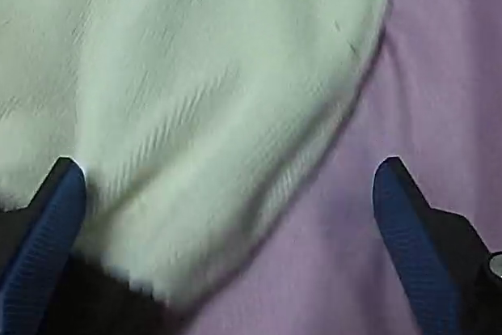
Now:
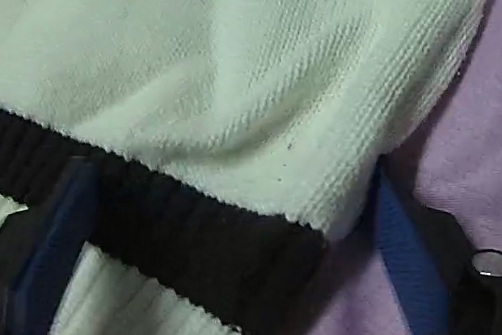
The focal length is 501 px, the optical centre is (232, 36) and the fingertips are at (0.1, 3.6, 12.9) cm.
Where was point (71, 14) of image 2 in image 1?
out of view
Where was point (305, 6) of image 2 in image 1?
[172, 58]
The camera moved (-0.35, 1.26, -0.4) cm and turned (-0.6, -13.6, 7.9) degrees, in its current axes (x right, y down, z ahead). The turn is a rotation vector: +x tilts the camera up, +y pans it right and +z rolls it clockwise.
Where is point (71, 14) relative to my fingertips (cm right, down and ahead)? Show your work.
Match in image 1: out of view, so can't triangulate
Depth ≈ 17.0 cm
Right of the camera ≈ -5.7 cm
Down from the camera ≈ -0.8 cm
From the fingertips = (right, down, depth) − fingertips = (-5.7, -0.8, 17.0) − (0.1, 3.6, 12.9) = (-5.8, -4.4, 4.1) cm
Between the fingers? no
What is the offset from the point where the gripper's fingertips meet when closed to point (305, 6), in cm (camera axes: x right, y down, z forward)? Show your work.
Match in image 1: (172, 58)
Lens distortion: small
Corrected for the turn = (172, 58) rotated by (0.6, 13.6, -7.9) degrees = (294, 53)
Parallax in y = 53 − 6 = 47 px
Pixels from centre = 53 − 36 = 17 px
Depth = (focal length × move down − pixels from centre × move ahead) ÷ parallax = (501 × 1.26 − 17 × (-0.4)) ÷ 47 = (631.26 − (-6.8)) ÷ 47 = 638.06 ÷ 47 = 13.6 cm
Right of the camera = (x − centre x) × depth ÷ focal length = (305 − 232) × 13.6 ÷ 501 = 2.0 cm
Down from the camera = (y − centre y) × depth ÷ focal length = (6 − 36) × 13.6 ÷ 501 = -0.8 cm
From the fingertips = (right, down, depth) − fingertips = (2.0, -0.8, 13.6) − (0.1, 3.6, 12.9) = (1.9, -4.4, 0.7) cm
Between the fingers? no
